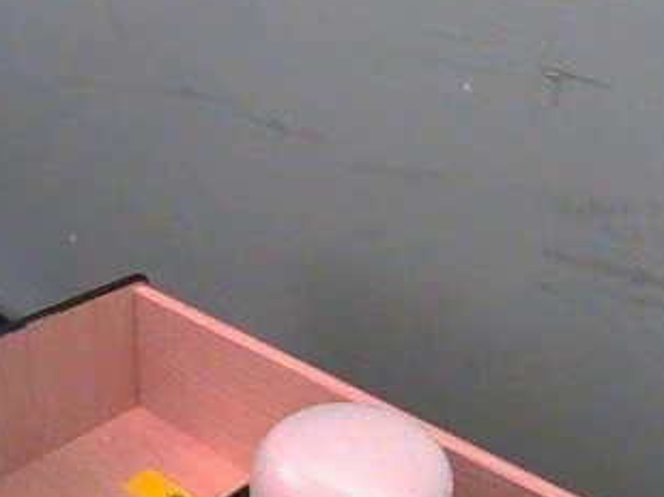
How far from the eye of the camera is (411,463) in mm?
136

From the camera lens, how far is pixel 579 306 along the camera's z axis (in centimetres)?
30.9

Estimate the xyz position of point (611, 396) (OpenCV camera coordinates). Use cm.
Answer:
(10.3, 5.5, 31.1)

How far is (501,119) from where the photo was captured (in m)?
0.307

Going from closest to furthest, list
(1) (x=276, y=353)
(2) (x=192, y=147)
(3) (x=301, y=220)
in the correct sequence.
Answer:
1. (1) (x=276, y=353)
2. (3) (x=301, y=220)
3. (2) (x=192, y=147)

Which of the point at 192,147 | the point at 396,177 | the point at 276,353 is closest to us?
the point at 276,353

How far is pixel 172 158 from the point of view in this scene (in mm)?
418

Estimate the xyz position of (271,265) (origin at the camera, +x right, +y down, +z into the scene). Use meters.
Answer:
(-0.028, 0.009, 0.399)

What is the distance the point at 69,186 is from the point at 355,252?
19.7 centimetres

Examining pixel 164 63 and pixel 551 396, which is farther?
pixel 164 63

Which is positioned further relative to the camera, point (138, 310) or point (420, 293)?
point (420, 293)

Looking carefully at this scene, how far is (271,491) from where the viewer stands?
5.24 inches

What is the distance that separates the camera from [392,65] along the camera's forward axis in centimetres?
32.8

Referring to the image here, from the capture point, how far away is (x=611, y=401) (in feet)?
1.023

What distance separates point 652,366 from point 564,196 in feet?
0.221

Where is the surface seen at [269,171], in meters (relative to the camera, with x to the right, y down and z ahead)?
(-0.028, -0.034, 0.382)

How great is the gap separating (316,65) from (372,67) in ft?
0.089

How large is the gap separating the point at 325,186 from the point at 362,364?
0.270 feet

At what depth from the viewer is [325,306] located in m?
0.385

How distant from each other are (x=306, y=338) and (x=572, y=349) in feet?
0.431

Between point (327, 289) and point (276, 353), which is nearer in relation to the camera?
point (276, 353)

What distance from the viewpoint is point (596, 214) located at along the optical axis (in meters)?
0.296

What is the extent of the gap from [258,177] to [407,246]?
0.265ft
